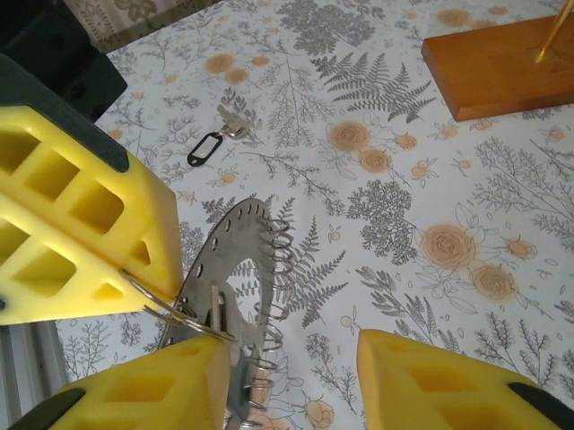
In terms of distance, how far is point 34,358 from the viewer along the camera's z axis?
0.290 metres

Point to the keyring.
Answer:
[234,126]

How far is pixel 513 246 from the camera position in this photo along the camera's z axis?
276 millimetres

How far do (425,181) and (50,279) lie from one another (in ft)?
0.984

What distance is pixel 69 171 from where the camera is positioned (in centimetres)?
8.8

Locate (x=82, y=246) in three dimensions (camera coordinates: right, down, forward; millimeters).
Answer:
(-50, 8, 84)

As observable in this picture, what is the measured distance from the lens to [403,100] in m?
0.377

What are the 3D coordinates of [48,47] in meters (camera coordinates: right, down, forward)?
(-0.077, -0.054, 0.111)

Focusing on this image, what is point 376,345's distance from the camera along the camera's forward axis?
0.259ft

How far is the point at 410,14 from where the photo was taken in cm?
45.8

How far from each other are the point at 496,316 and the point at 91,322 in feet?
1.052

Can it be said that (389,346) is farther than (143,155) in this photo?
No

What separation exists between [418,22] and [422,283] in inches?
13.90

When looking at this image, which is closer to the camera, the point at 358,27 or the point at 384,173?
the point at 384,173

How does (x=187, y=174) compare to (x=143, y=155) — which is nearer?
(x=187, y=174)

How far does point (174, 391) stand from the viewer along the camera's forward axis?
0.064 m

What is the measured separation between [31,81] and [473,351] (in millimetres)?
278

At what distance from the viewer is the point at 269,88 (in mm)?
418
